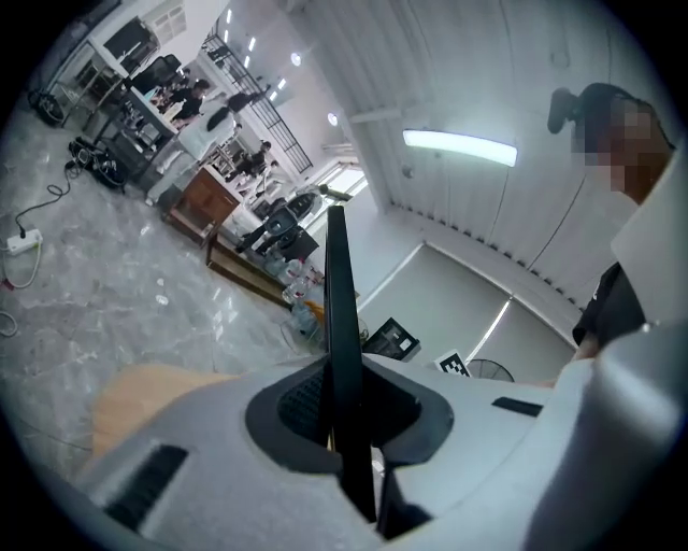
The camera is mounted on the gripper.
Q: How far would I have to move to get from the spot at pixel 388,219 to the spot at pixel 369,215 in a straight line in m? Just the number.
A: 0.51
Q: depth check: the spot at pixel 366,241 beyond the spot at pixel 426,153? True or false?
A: true
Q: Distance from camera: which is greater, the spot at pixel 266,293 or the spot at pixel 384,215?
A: spot at pixel 384,215
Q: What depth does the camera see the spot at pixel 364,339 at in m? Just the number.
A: 2.39
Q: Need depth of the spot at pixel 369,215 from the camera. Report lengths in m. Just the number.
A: 3.59
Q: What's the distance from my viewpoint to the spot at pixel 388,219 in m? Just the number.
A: 3.27
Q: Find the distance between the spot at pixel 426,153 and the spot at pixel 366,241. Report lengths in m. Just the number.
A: 1.91
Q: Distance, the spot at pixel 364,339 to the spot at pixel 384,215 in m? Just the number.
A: 2.54
